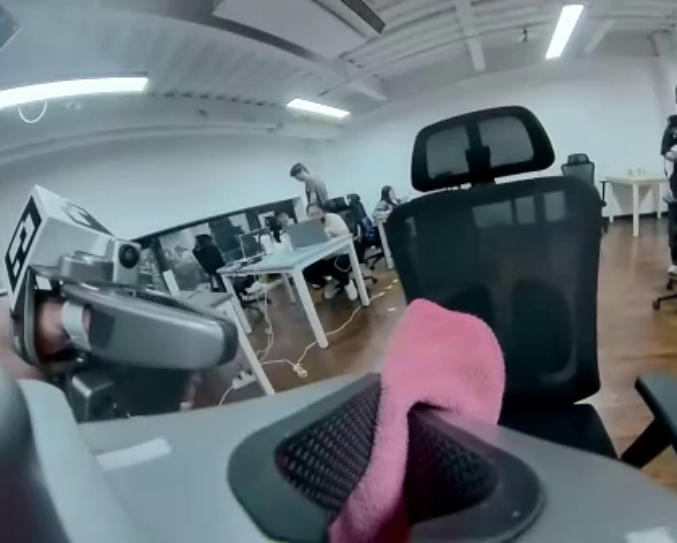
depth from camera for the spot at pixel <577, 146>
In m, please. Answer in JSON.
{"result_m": 2.145}
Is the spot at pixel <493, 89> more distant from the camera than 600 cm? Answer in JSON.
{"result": false}
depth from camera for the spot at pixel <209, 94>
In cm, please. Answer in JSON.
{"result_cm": 278.8}
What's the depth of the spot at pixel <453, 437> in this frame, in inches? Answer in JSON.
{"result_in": 2.5}
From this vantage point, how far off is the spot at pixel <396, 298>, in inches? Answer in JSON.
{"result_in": 97.2}
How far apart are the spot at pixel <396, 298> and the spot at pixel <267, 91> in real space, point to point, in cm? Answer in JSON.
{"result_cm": 347.9}
